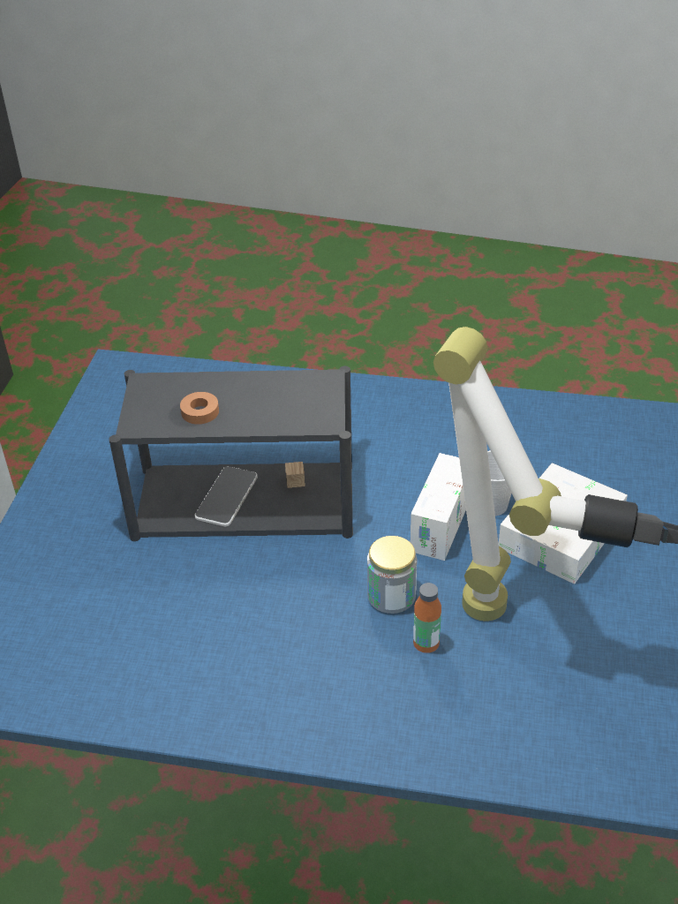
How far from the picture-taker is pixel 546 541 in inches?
79.20

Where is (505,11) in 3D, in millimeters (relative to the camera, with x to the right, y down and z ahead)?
(577, -1526, 3905)

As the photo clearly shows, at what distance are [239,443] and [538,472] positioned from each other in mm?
611

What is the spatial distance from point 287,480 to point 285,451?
0.418ft

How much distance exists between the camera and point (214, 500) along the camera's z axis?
2.169 metres

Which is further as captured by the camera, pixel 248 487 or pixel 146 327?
pixel 146 327

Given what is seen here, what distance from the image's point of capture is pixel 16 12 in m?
4.445

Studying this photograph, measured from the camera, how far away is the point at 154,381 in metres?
2.080

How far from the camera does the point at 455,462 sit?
2118 millimetres

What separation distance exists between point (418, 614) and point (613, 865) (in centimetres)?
105.6

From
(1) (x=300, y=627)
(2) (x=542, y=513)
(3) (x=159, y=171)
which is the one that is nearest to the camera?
(2) (x=542, y=513)

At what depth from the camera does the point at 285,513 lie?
2.149 meters

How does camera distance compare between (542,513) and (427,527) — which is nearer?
(542,513)

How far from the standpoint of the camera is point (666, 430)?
2.324m

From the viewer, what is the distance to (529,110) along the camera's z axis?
4.114 m

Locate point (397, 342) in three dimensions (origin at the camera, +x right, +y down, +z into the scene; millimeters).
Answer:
(209, -391, 4003)

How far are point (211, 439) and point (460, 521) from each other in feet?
1.662

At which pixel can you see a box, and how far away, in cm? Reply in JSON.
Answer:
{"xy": [439, 509], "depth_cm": 202.5}
